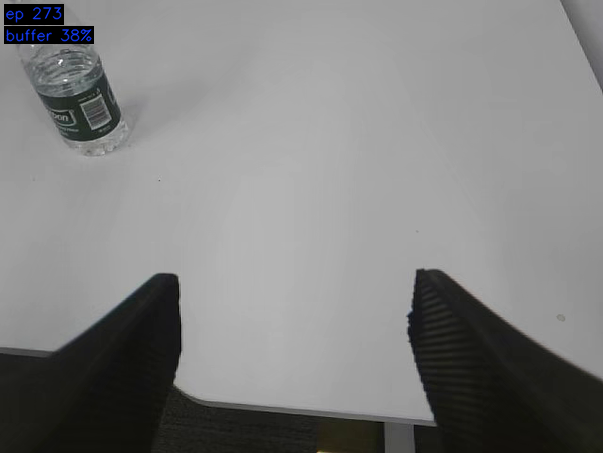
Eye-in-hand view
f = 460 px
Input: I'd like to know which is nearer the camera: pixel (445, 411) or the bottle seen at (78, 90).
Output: pixel (445, 411)
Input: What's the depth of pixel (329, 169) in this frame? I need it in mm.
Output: 442
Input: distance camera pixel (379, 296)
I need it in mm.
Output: 370
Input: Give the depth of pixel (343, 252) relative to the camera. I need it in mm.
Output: 391
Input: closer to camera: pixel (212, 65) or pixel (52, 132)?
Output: pixel (52, 132)
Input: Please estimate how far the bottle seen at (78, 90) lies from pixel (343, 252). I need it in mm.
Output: 255
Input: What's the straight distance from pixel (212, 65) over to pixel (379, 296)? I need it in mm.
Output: 318
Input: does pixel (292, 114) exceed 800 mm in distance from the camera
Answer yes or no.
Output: No.
